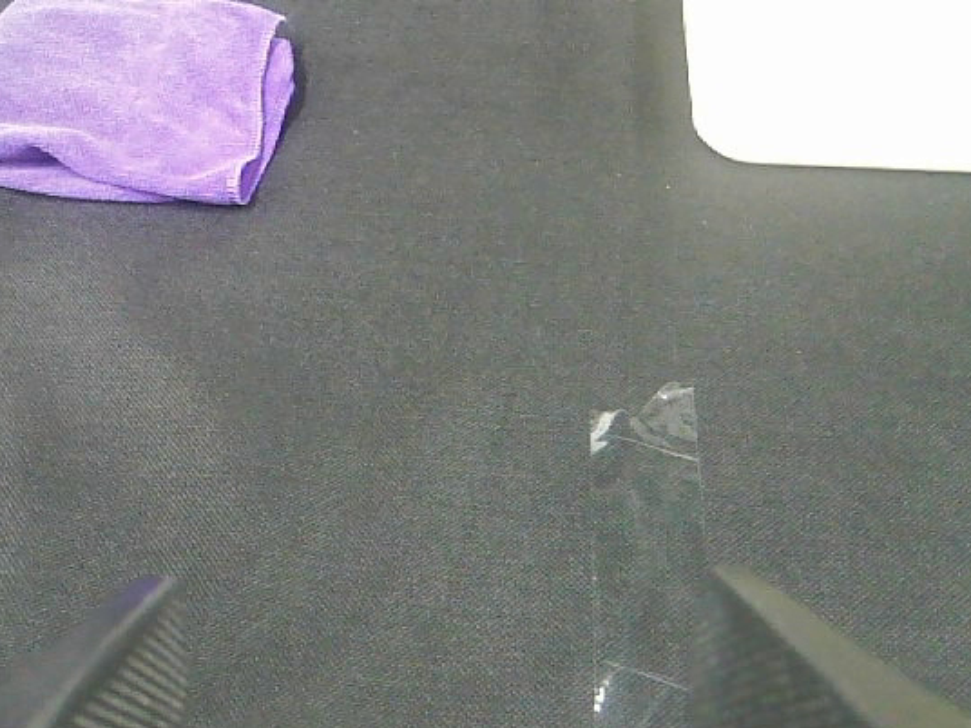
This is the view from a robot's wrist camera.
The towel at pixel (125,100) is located 440 mm from the end effector's fingertips.
